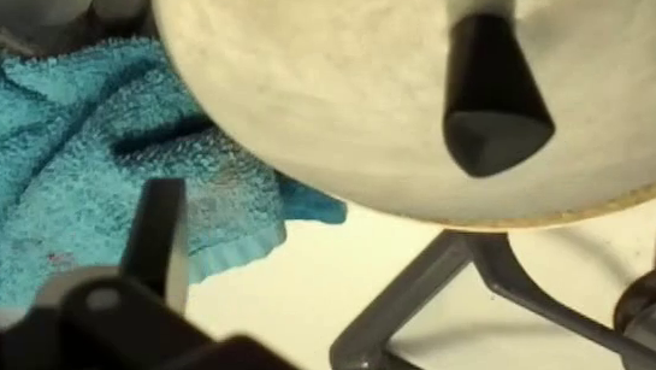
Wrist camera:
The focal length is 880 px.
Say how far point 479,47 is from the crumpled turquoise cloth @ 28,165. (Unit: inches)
7.2 in.
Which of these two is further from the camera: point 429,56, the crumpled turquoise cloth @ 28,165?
The crumpled turquoise cloth @ 28,165.
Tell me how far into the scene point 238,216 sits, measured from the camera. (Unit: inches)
12.0 in.
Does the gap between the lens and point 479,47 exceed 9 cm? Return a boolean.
True
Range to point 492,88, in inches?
6.7 in.
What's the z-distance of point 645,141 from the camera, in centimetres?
22.4 cm.
